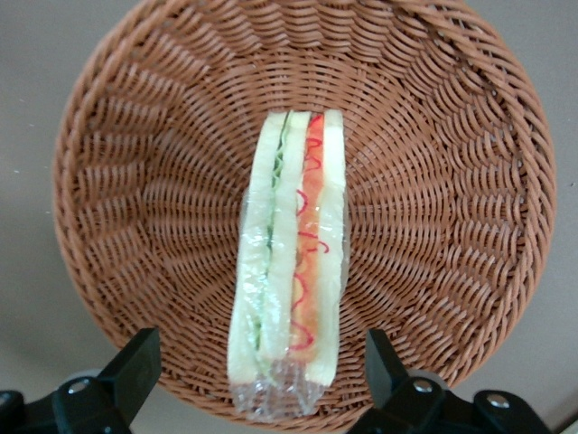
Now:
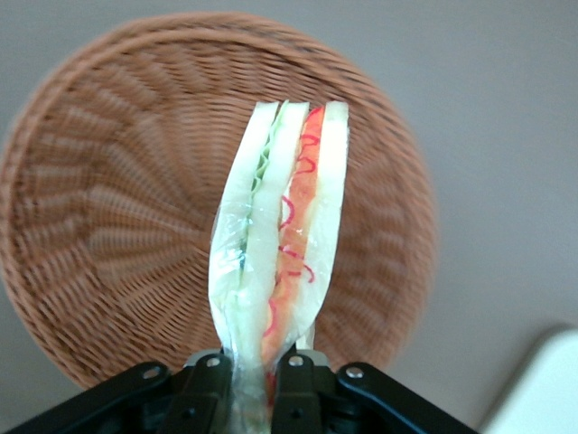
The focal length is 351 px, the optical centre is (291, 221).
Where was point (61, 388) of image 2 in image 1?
[85, 335]
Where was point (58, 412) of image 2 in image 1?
on the gripper
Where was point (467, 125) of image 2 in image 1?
out of view
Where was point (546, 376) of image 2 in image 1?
out of view
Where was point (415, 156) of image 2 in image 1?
[551, 177]
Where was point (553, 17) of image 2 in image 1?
out of view
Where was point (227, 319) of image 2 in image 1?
moved
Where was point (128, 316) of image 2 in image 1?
[171, 278]
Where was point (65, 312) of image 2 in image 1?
[110, 263]
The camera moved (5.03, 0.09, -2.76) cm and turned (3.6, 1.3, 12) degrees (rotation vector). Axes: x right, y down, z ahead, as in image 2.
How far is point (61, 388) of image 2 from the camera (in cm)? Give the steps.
Match in image 1: (85, 335)
Lens distortion: small
With the camera's turn undone = (85, 335) rotated by (-3.6, -1.3, -12) degrees = (100, 405)
Parallax in x = 100 - 61 = 39 px
Pixels from centre = 100 - 291 = -191 px
Depth = (focal length · move right - pixels from centre · move ahead) / parallax = (351 · 5.03 - (-191) · (-2.76)) / 39 = (1765.53 - 527.16) / 39 = 1238.37 / 39 = 31.8 cm
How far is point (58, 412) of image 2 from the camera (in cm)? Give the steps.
Match in image 1: it moves with the camera, so can't triangulate
Depth ≈ 9.3 cm
